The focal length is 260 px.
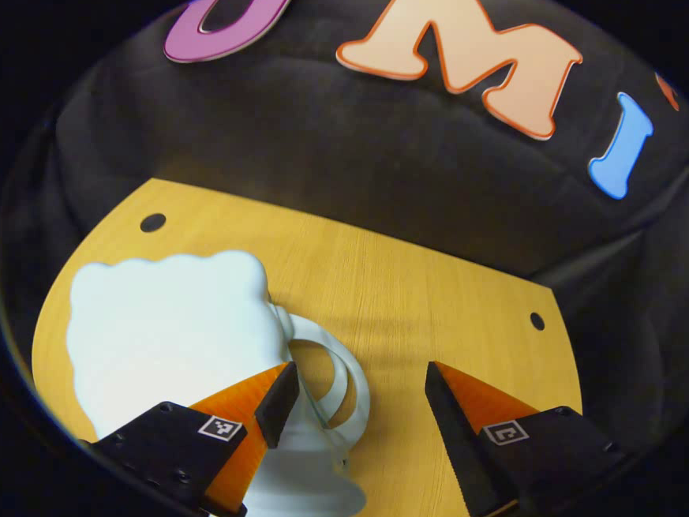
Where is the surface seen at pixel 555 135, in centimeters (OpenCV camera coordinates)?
(32.6, -23.3, 24.9)

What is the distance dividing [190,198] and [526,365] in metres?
0.753

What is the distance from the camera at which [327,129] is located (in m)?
0.341

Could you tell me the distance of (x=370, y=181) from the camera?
1.343ft

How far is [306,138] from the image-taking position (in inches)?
14.18

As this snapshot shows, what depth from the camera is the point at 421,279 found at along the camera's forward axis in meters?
0.424

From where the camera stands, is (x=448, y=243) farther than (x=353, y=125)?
Yes

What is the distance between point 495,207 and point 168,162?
0.684 m

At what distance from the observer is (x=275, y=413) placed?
0.100m

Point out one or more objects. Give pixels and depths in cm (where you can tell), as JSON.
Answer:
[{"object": "table", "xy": [416, 294], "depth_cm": 39.2}, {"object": "pale blue suitcase", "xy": [170, 335]}]

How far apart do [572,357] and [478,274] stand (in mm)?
351

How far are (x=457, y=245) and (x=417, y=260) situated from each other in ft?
0.360

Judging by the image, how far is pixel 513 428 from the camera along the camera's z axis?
0.056m

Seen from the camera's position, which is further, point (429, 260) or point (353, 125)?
point (429, 260)

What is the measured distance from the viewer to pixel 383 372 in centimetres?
28.1

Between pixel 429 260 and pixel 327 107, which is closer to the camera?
pixel 327 107

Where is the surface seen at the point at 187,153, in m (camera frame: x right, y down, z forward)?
(-0.327, -0.245, 0.403)

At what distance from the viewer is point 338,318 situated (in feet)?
1.065
